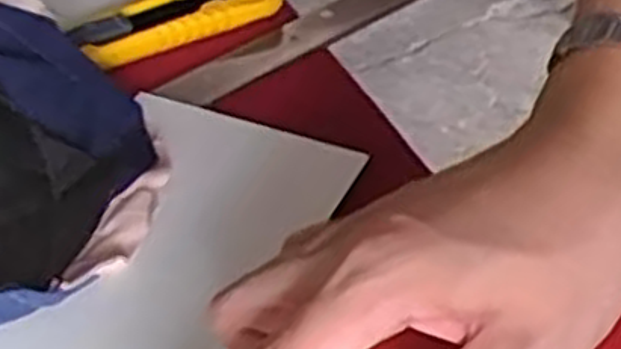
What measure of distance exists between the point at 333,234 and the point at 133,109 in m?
0.153

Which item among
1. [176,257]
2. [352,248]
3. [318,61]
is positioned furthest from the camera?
[318,61]

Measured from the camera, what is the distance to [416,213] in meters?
0.292

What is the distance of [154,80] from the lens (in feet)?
1.556

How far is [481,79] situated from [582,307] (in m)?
1.523

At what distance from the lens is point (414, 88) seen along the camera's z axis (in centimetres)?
169.8

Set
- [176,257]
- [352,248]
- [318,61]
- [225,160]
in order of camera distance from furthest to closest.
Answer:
[318,61], [225,160], [176,257], [352,248]

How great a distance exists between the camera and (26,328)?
0.351 metres

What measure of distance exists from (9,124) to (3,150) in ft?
0.036

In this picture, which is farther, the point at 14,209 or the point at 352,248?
the point at 14,209

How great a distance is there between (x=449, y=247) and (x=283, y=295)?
5.5 centimetres

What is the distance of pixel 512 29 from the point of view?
1.870 m

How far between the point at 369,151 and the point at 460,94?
1.333 meters

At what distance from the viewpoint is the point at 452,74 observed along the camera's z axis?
5.763 ft

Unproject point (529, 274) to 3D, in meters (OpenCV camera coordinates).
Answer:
(0.058, 0.027, 0.278)

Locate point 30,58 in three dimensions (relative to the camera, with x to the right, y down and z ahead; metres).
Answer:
(-0.113, -0.047, 0.414)

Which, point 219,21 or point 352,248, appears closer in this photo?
point 352,248

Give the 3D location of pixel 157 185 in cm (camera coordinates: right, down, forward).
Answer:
(-5.9, 0.4, 40.1)

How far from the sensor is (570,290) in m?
0.280

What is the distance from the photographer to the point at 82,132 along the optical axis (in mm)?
414

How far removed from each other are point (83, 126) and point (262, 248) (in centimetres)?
9.4

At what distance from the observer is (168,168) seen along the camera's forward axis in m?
0.407

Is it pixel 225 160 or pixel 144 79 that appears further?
pixel 144 79
